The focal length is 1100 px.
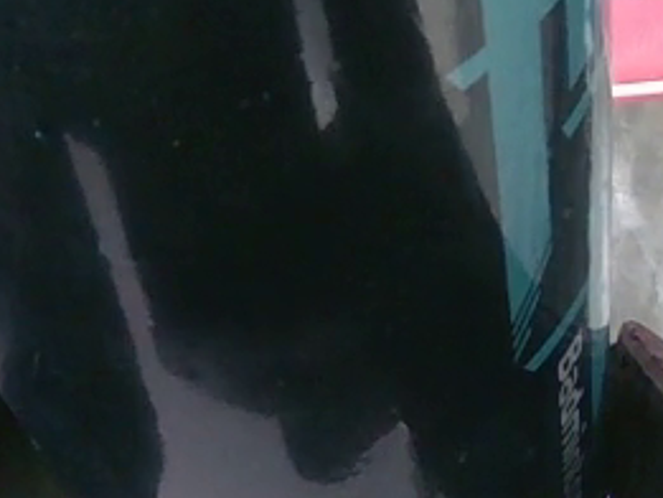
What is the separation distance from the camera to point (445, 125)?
8.2cm

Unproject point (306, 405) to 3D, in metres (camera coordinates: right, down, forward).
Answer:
(-0.002, 0.013, 0.096)

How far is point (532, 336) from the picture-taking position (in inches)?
3.99

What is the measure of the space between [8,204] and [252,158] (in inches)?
0.76

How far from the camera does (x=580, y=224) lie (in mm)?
100

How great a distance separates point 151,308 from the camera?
0.089 metres

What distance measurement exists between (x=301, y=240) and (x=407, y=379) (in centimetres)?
1.9

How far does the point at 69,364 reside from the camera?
98 millimetres

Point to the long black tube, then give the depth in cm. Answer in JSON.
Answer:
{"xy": [285, 102], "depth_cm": 7.7}

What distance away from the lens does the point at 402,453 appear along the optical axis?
10.1cm

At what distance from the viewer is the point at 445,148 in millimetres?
83

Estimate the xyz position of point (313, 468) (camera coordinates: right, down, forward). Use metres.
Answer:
(-0.001, 0.020, 0.101)

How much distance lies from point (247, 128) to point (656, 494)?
2.73 inches

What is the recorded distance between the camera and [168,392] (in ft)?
0.314
